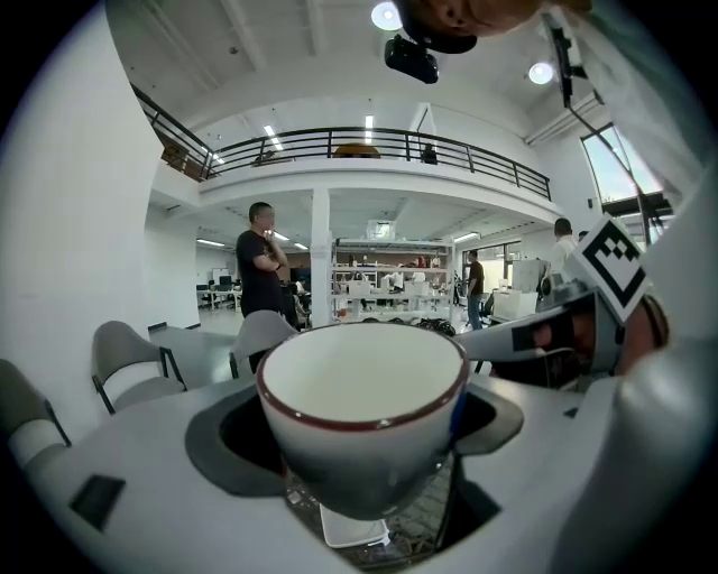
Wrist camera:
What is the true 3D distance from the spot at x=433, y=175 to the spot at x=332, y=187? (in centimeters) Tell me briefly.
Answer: The spot at x=433, y=175 and the spot at x=332, y=187 are 161.8 cm apart.
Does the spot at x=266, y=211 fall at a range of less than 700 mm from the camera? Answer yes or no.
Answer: No
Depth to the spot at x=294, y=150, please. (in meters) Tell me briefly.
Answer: The spot at x=294, y=150 lies at roughly 2.584 m from the camera.
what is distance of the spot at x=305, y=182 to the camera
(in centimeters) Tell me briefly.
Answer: The spot at x=305, y=182 sits 227.4 cm from the camera.
